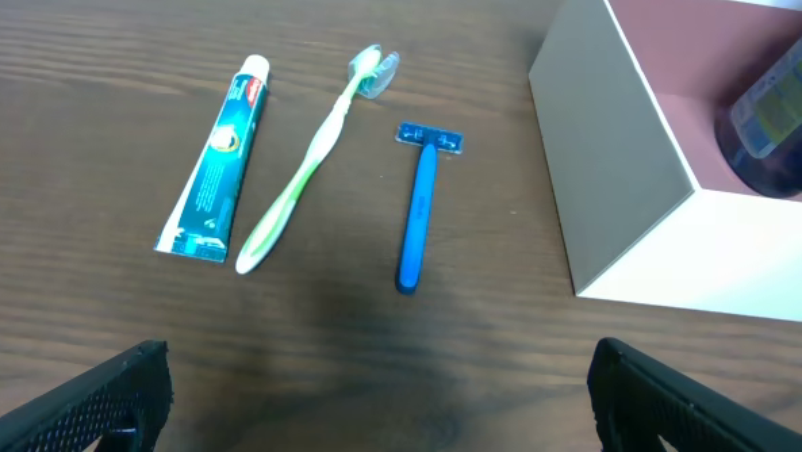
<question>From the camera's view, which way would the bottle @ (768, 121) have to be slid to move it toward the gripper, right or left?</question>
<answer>Left.</answer>
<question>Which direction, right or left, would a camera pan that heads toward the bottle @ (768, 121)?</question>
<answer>Right.</answer>
